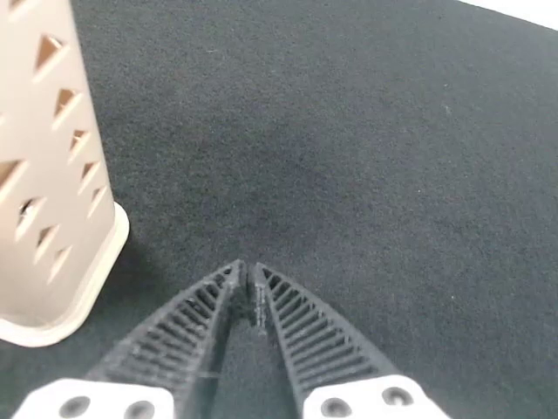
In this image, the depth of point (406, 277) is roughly 22.3 cm.
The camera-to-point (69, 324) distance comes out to 16.9 cm.
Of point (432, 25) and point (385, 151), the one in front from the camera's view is point (385, 151).
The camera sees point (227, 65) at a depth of 27.8 cm.
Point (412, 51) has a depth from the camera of 34.1 cm.
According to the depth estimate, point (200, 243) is 20.7 cm from the camera.
